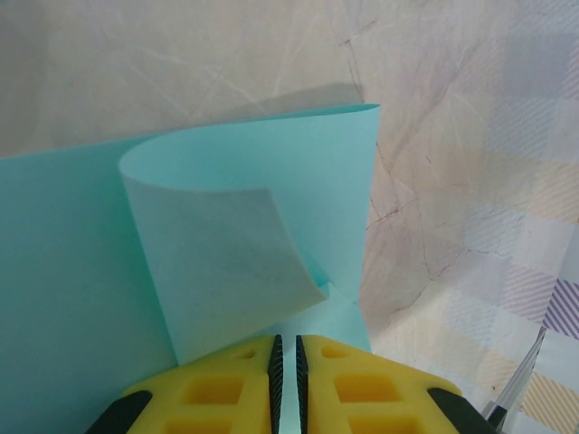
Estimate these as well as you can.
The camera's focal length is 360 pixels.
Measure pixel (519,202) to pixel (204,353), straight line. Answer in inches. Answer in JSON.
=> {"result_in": 9.2}
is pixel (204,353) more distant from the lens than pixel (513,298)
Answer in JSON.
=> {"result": false}
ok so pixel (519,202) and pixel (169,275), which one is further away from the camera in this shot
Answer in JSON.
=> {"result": "pixel (519,202)"}
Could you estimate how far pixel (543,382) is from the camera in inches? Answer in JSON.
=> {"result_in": 23.3}
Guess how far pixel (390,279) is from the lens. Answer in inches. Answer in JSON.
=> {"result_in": 5.1}
